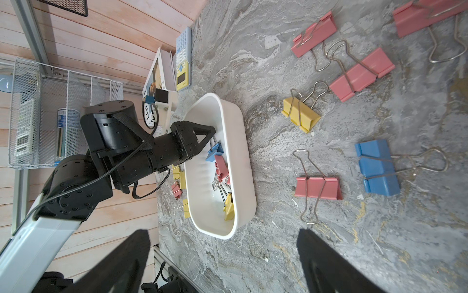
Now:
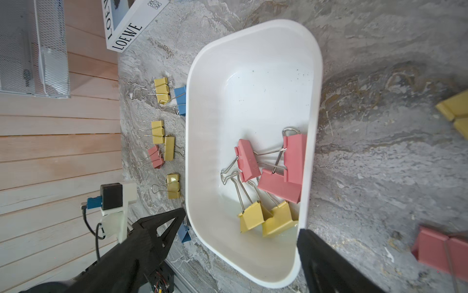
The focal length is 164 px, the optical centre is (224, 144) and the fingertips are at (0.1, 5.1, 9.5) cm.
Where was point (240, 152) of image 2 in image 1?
[217, 164]
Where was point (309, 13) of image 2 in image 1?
[233, 84]
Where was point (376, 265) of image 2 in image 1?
[292, 214]
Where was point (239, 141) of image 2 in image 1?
[215, 156]
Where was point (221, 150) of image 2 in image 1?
[210, 169]
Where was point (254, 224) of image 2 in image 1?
[228, 209]
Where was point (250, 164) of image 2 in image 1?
[220, 169]
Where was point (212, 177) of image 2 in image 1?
[206, 189]
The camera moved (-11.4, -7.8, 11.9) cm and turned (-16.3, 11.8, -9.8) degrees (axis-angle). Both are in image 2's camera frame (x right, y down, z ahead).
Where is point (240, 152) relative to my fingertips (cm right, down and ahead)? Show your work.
In image 1: (217, 164)
Lens distortion: small
Without the rotation = (217, 164) rotated by (16.3, -11.8, 9.8) degrees = (183, 112)
Disparity in x = 183 - 240 = -57 px
Pixels from centre = 183 - 224 = -41 px
Depth = (focal length × move right - pixels from centre × move ahead) / disparity = (164 × (-11.4) - (-41) × 11.9) / (-57) = (-1869.6 - (-487.9)) / (-57) = -1381.7 / (-57) = 24.2 cm
Right of the camera ≈ 2.3 cm
Down from the camera ≈ 1.0 cm
From the fingertips = (right, down, depth) - fingertips = (2.3, 1.0, 24.2) - (0.1, 5.1, 9.5) = (2.2, -4.1, 14.7) cm
If I closed now, would that point be between the fingertips? no
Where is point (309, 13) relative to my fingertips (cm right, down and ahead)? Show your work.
In image 1: (233, 84)
Lens distortion: small
Without the rotation = (233, 84) rotated by (16.3, -11.8, 9.8) degrees = (214, 23)
Disparity in x = 214 - 309 = -95 px
Pixels from centre = 214 - 224 = -10 px
Depth = (focal length × move right - pixels from centre × move ahead) / disparity = (164 × (-11.4) - (-10) × 11.9) / (-95) = (-1869.6 - (-119)) / (-95) = -1750.6 / (-95) = 18.4 cm
Right of the camera ≈ 9.6 cm
Down from the camera ≈ -13.7 cm
From the fingertips = (right, down, depth) - fingertips = (9.6, -13.7, 18.4) - (0.1, 5.1, 9.5) = (9.5, -18.8, 8.9) cm
If I closed now, would that point be between the fingertips? no
